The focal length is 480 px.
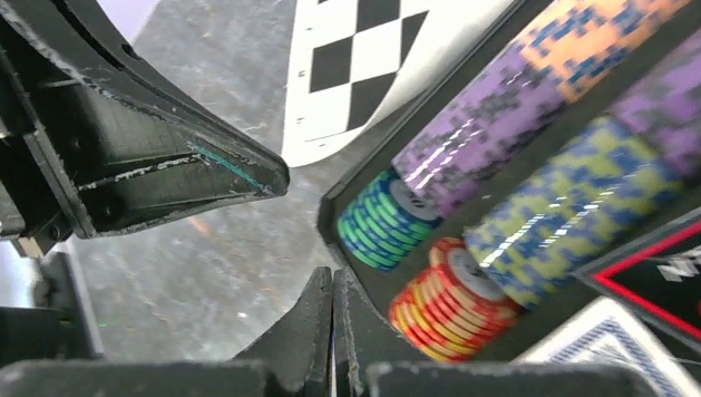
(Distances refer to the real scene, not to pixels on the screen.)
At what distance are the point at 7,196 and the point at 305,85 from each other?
224mm

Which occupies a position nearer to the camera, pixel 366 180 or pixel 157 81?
pixel 157 81

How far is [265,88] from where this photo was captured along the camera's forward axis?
1.265 ft

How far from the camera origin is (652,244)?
15.3cm

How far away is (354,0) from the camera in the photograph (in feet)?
1.15

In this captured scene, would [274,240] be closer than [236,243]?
Yes

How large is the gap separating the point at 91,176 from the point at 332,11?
0.23m

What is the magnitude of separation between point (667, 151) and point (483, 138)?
6.3cm

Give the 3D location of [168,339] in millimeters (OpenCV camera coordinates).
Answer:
(-147, 114, 379)

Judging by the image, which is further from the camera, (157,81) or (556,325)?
(157,81)

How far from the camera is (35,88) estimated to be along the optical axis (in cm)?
16.5

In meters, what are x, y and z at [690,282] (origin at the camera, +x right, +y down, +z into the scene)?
(0.102, 0.025, 0.145)

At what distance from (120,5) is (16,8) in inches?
18.79

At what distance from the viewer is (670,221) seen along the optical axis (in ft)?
0.49

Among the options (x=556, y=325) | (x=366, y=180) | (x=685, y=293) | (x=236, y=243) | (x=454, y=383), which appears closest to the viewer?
(x=454, y=383)

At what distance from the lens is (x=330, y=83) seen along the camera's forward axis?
13.50 inches

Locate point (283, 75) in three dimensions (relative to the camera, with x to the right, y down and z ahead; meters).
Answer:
(-0.052, -0.095, 0.378)

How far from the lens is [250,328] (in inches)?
13.04

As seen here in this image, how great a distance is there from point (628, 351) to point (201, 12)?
457mm

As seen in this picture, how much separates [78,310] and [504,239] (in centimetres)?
44.7

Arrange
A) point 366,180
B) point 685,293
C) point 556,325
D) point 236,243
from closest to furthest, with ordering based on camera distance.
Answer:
point 685,293 → point 556,325 → point 366,180 → point 236,243

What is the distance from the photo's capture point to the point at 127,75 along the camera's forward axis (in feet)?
0.60

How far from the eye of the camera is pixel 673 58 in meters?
0.16
